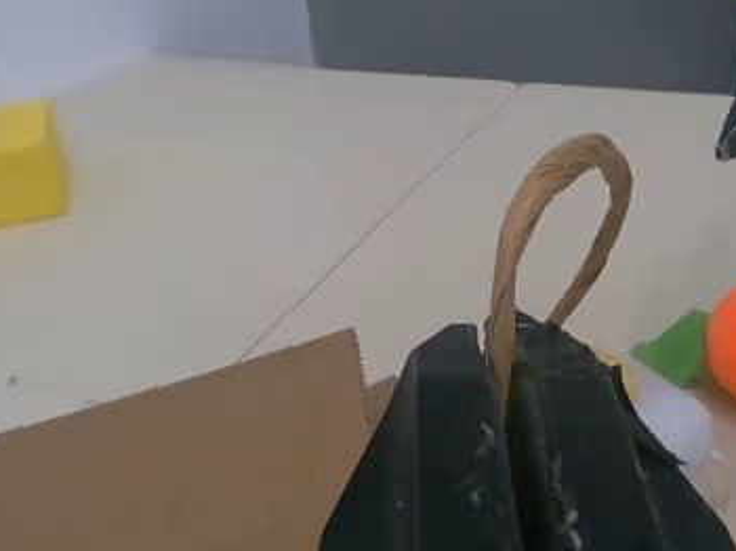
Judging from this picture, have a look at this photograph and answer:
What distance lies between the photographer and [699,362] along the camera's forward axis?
0.344 meters

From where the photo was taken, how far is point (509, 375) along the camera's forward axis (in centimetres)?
7.8

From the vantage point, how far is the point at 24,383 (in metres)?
0.397

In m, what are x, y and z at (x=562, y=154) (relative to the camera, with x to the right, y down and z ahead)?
(0.023, -0.014, 0.097)

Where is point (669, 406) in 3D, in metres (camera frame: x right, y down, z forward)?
(0.109, 0.048, 0.293)

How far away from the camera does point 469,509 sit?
60 millimetres

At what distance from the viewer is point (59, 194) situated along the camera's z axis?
1.833 feet

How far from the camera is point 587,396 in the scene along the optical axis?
7.1 cm

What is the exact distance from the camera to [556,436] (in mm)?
66

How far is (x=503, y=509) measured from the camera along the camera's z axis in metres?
0.060

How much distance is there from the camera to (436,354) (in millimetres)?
79

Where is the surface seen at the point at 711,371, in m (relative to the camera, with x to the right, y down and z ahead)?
(0.141, 0.039, 0.330)

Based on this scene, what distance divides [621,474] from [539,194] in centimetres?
4.2
